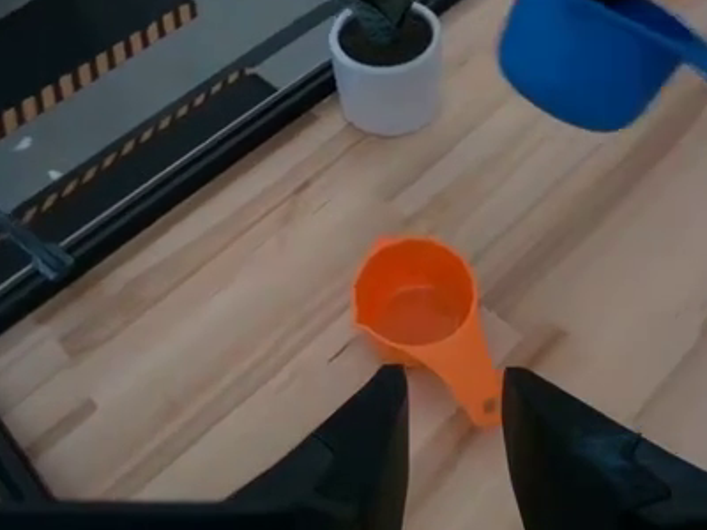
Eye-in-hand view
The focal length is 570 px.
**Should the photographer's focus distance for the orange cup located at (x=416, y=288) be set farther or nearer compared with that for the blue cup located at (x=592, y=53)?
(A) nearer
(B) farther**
B

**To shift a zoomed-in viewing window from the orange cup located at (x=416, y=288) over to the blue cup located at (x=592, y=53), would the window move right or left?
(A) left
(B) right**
B

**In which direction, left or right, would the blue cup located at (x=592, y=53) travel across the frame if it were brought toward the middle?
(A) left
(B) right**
A

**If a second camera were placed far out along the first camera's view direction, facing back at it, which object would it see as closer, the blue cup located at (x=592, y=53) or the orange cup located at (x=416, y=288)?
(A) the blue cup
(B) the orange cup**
B

